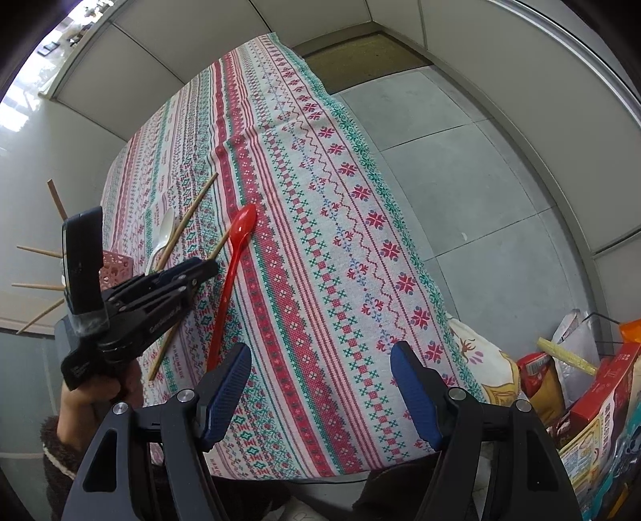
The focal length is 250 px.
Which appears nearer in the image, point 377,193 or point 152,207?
point 377,193

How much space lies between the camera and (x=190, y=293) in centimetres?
17.8

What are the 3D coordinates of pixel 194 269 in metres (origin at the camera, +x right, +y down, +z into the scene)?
(-0.120, -0.012, 0.211)

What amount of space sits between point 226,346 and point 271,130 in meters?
0.246

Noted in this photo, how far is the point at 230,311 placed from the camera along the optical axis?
231 mm

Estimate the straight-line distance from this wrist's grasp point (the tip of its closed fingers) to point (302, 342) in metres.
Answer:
0.077

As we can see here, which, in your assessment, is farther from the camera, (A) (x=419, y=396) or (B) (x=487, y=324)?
(B) (x=487, y=324)

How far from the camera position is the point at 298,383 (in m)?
0.199

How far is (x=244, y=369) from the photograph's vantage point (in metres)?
0.105

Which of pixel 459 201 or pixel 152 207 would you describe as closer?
pixel 152 207

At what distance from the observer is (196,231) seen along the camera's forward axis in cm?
26.5

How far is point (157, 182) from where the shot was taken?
1.092ft

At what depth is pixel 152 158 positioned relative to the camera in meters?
0.365

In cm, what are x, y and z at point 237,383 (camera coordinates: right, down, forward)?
(-3.6, 4.3, 9.5)

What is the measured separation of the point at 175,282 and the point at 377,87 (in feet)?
2.607

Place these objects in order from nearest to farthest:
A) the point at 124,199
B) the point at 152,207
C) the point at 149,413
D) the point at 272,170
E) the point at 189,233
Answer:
the point at 149,413 → the point at 272,170 → the point at 189,233 → the point at 152,207 → the point at 124,199

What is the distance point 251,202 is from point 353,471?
0.278 m

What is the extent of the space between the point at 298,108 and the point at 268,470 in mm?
400

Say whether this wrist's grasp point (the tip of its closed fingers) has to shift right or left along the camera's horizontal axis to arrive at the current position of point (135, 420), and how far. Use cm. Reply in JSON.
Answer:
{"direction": "left", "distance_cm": 6.6}

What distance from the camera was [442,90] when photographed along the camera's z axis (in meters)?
0.518

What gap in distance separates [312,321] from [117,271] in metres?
0.317

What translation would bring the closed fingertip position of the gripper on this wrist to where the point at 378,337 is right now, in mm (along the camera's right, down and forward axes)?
(43, 6, 54)

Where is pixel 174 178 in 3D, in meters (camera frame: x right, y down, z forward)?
(-0.230, -0.162, 0.313)

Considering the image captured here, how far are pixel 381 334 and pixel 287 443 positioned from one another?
0.134 metres

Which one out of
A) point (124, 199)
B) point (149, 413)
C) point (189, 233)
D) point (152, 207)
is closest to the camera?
point (149, 413)

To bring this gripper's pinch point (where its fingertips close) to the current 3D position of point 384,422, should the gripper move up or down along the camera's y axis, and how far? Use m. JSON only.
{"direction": "down", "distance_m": 0.075}

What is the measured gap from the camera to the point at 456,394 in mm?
72
